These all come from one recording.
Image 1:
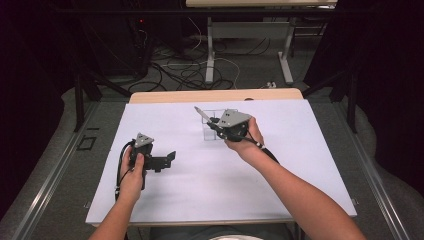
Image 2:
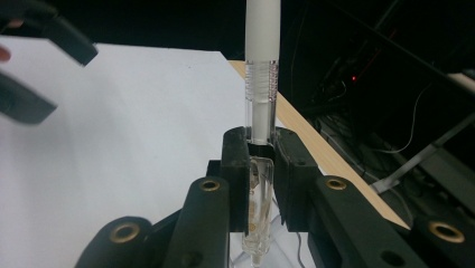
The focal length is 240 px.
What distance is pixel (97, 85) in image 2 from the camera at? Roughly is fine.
332 mm
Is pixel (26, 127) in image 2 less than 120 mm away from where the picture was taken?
no
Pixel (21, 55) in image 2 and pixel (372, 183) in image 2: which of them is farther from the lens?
pixel (372, 183) in image 2
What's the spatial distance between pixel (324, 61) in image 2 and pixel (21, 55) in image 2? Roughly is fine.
1424 mm
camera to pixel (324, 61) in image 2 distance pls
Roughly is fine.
1448 mm
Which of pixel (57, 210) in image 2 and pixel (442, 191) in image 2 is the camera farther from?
pixel (442, 191) in image 2
